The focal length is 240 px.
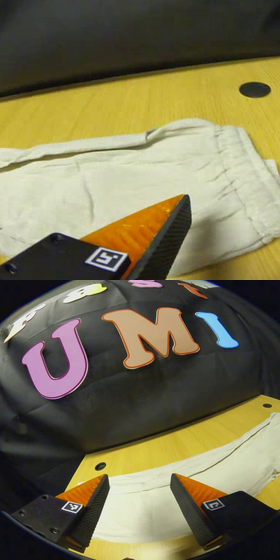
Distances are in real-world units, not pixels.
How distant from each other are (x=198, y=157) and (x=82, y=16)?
0.40 meters

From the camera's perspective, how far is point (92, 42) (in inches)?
18.59

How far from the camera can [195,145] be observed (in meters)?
0.27

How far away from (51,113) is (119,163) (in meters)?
0.25

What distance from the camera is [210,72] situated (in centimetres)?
45.7

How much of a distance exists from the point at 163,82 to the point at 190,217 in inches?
14.32

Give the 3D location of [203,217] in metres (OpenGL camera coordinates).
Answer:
(0.049, -0.078, -0.196)

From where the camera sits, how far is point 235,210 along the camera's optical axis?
7.44 inches

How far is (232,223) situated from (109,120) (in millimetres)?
268

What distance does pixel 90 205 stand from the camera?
0.809 ft

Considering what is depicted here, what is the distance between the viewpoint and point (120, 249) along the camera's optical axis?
0.328 feet

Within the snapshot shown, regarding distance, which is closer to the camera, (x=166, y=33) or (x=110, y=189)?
(x=110, y=189)

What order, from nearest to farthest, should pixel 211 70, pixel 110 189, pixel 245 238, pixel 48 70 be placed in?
1. pixel 245 238
2. pixel 110 189
3. pixel 211 70
4. pixel 48 70

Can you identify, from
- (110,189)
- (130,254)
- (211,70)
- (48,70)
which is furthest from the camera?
(48,70)

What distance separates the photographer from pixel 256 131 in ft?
0.92

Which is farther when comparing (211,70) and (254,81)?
(211,70)

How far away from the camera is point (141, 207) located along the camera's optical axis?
0.751ft

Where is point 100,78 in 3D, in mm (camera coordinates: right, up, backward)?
(-101, 156, -551)

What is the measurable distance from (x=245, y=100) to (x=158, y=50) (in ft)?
0.77

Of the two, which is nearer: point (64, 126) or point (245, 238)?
point (245, 238)

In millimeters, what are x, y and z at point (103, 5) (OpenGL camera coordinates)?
(-101, 284, -408)

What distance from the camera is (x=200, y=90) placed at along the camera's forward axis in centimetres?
40.8

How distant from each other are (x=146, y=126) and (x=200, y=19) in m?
0.26
